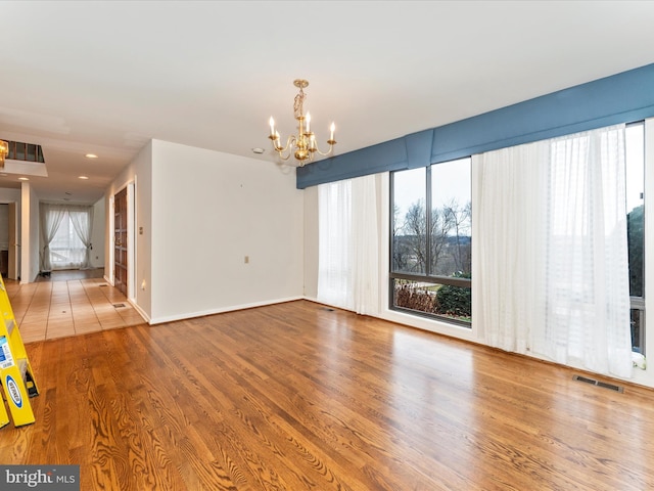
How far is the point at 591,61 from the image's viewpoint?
8.09 feet

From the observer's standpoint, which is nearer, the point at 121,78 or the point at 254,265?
the point at 121,78

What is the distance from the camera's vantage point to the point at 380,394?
2533mm

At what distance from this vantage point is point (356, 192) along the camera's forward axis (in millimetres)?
5043

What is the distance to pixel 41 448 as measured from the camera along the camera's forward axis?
1.85 metres

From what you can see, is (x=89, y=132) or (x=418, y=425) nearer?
(x=418, y=425)

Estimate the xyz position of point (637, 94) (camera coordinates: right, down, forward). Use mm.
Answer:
(2547, -1238, 2574)

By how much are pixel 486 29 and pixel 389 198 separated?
279 centimetres

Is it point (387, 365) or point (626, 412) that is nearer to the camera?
point (626, 412)

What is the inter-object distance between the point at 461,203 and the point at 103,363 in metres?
4.37

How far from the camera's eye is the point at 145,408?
230cm

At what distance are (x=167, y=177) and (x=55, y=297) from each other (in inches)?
161

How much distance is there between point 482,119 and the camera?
139 inches

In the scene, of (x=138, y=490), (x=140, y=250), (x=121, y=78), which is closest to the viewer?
(x=138, y=490)

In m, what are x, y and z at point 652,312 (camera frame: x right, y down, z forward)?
(2.69, 0.55, 2.59)

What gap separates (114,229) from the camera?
732cm

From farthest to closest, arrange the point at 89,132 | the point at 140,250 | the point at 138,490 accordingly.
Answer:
the point at 140,250 → the point at 89,132 → the point at 138,490

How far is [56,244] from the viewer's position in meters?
11.0

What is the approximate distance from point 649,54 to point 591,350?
7.99 ft

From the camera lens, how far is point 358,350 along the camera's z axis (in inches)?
138

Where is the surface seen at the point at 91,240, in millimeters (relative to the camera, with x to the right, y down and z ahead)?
(-8806, -172, 11719)

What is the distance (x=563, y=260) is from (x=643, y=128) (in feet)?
4.24

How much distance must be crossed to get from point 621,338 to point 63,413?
14.6 ft
